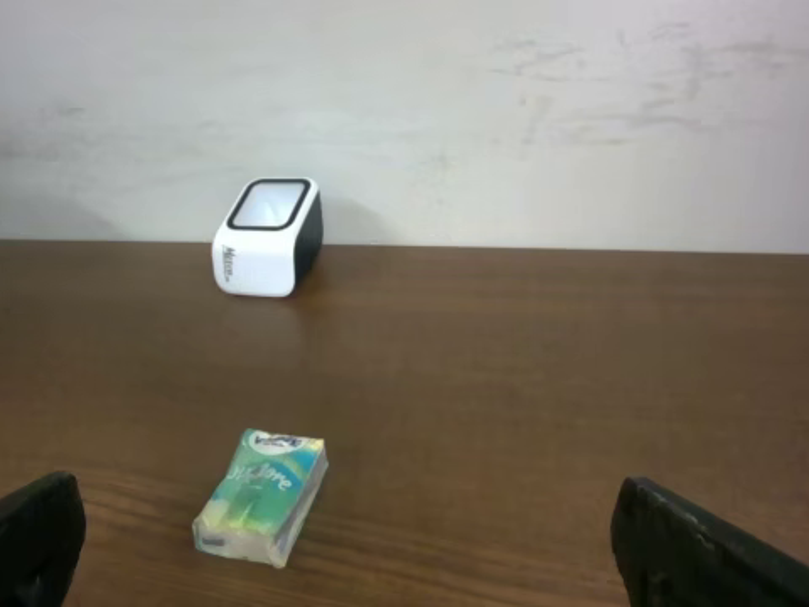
**Question:** Estimate the physical length of the green pack located at (246, 523) from the picture. Reply in plain English.
**Answer:** Around 71 mm, longest side.

**Question:** Do you know how wide the green pack located at (246, 523) is? Reply in plain English.
**Answer:** It measures about 49 mm.

